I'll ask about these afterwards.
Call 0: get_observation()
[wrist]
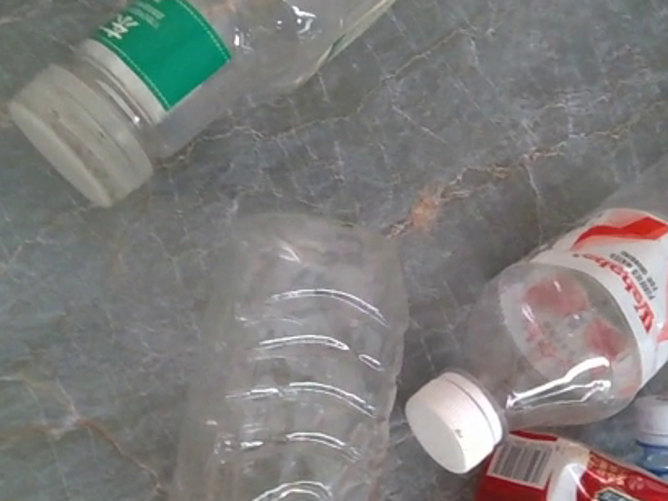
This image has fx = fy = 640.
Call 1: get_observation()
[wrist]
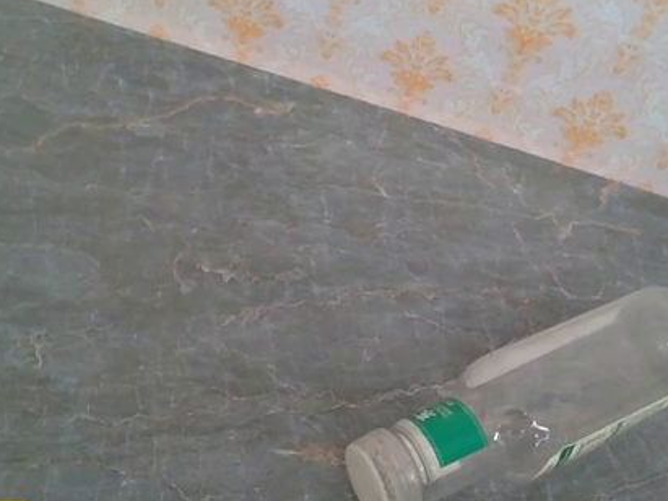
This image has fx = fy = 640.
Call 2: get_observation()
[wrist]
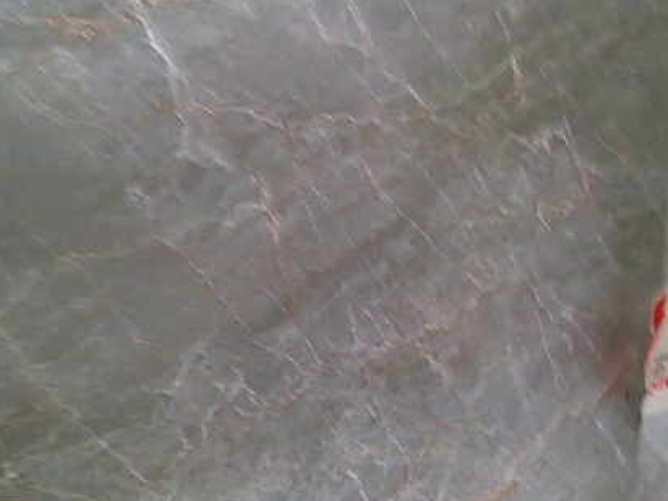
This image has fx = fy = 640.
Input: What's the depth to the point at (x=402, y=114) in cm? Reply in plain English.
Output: About 21.1 cm.
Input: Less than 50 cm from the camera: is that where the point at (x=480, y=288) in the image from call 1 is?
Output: Yes.
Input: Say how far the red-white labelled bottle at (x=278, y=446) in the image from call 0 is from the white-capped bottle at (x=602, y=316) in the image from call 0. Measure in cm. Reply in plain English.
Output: The distance is about 12.4 cm.
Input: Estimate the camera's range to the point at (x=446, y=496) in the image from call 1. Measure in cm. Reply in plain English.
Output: Looks like 31.1 cm.
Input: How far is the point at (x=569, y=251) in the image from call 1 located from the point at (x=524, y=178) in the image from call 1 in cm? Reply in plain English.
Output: About 7.7 cm apart.
